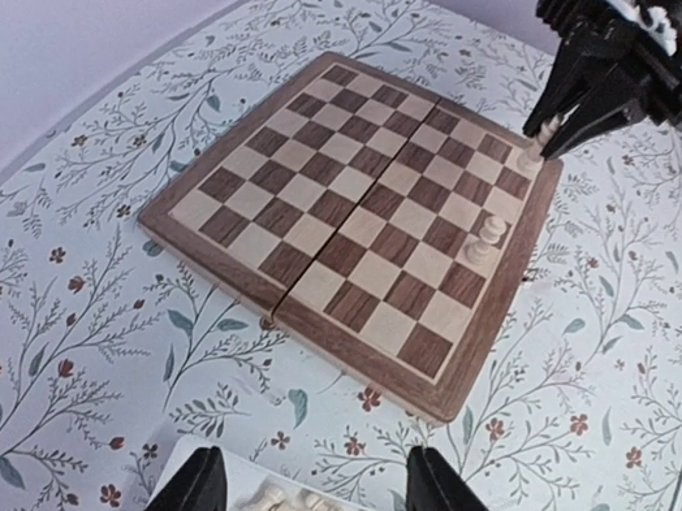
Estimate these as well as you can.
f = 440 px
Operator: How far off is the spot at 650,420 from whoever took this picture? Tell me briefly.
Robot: The spot at 650,420 sits 30 cm from the camera.
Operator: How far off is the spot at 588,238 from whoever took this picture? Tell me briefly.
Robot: The spot at 588,238 sits 39 cm from the camera.
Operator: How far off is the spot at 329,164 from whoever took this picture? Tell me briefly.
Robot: The spot at 329,164 sits 37 cm from the camera.
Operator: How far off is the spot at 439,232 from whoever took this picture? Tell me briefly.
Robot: The spot at 439,232 sits 35 cm from the camera.
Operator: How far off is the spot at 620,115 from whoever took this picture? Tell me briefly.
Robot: The spot at 620,115 sits 23 cm from the camera.
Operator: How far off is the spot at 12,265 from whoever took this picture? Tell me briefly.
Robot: The spot at 12,265 sits 33 cm from the camera.
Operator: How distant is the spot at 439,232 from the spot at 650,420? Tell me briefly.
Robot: The estimated distance from the spot at 439,232 to the spot at 650,420 is 25 cm.
